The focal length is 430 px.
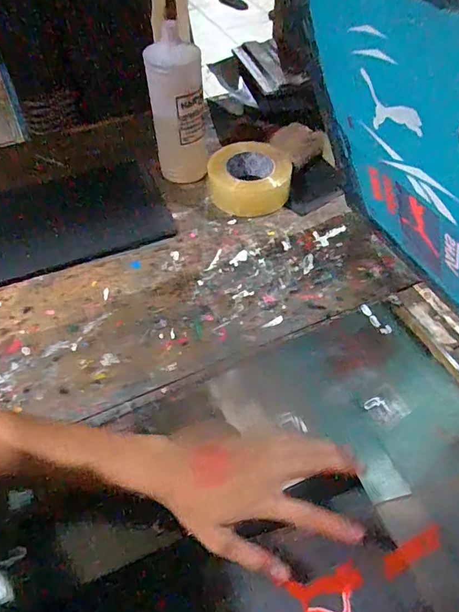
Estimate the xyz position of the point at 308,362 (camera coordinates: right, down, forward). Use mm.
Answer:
(98, 69, 539)

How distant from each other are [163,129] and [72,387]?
398 millimetres

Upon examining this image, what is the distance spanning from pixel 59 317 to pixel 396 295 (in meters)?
0.46

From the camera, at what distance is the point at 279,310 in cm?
58.5

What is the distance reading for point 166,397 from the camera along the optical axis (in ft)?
1.69

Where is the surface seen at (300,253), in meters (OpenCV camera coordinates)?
(0.107, -0.079, 0.645)

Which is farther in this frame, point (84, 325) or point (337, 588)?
point (84, 325)

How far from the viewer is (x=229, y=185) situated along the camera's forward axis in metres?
0.68

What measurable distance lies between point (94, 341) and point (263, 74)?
22.78 inches

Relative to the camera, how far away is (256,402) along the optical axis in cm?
51.5

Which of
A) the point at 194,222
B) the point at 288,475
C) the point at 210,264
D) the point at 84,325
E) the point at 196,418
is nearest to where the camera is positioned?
the point at 288,475

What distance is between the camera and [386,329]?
563 millimetres

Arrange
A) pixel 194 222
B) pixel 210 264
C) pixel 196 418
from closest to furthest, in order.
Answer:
pixel 196 418, pixel 210 264, pixel 194 222

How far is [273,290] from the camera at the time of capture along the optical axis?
1.989ft

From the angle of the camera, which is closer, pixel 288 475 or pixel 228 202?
pixel 288 475

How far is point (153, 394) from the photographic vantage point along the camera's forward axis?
516 mm

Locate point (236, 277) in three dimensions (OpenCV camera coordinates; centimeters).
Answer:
(1.0, -4.1, 61.9)

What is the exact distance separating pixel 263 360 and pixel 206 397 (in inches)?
3.34

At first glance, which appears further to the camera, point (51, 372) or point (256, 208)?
point (256, 208)

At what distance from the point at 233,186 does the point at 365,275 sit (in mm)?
244

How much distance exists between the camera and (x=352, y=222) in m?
0.68

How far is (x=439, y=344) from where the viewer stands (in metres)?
0.56

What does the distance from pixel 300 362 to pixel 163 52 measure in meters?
0.47
